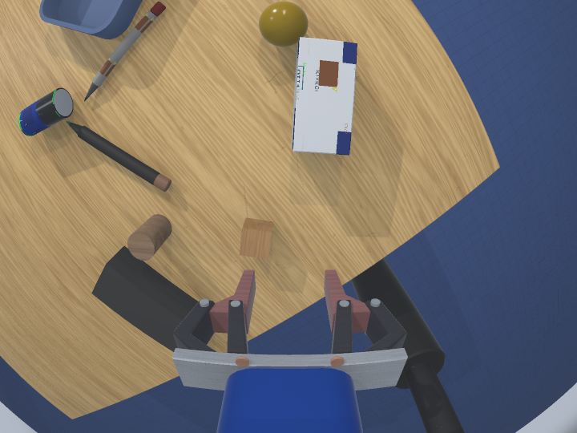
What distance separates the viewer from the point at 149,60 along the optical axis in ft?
0.707

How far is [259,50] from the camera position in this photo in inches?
8.61

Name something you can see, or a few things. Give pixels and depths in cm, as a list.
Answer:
- block (256,238): 25.0 cm
- ball (283,23): 17.8 cm
- battery (46,111): 19.3 cm
- pen (125,46): 20.1 cm
- cylinder (149,237): 22.6 cm
- marker (122,157): 23.4 cm

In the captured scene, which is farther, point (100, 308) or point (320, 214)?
point (100, 308)

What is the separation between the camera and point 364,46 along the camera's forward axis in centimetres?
21.8

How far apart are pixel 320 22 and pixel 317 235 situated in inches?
7.95

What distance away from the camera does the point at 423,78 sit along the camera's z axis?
228 mm

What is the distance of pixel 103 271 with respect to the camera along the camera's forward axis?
24.3cm

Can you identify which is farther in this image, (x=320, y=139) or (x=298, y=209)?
(x=298, y=209)

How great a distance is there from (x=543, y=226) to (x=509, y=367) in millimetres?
1138

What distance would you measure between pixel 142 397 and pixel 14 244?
1581 millimetres

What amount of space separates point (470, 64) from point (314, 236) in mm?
979

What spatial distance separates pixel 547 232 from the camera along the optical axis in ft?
3.375

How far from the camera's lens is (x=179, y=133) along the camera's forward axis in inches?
9.50

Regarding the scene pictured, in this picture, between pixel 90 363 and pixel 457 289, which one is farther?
pixel 457 289

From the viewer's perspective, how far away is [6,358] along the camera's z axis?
0.376 metres

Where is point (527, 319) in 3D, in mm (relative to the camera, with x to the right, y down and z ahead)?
(1461, 629, 1234)

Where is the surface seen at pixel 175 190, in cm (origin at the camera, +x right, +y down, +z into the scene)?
(-10.8, -2.5, 26.0)
